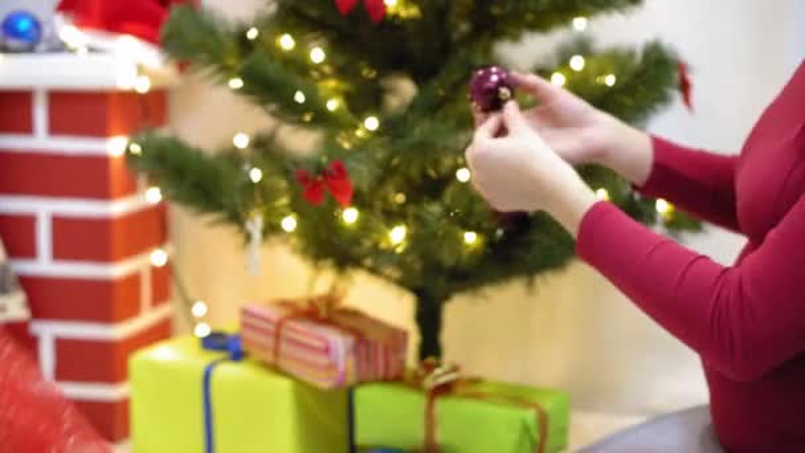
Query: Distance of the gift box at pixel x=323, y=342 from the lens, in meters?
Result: Around 1.92 meters.
